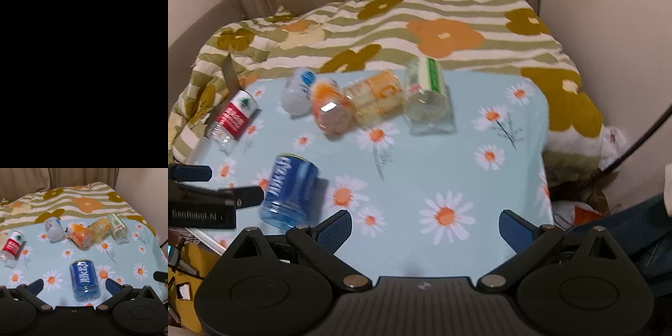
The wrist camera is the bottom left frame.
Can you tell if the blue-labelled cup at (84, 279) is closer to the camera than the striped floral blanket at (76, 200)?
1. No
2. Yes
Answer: 2. Yes
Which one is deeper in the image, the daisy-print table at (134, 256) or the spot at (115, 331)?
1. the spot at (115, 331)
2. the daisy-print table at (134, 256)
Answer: 2. the daisy-print table at (134, 256)
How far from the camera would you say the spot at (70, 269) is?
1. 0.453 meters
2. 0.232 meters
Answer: 2. 0.232 meters
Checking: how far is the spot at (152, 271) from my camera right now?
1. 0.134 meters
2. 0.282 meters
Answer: 2. 0.282 meters
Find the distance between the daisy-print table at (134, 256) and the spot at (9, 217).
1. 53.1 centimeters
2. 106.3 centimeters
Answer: 2. 106.3 centimeters
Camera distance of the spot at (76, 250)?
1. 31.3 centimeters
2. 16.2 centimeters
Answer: 1. 31.3 centimeters
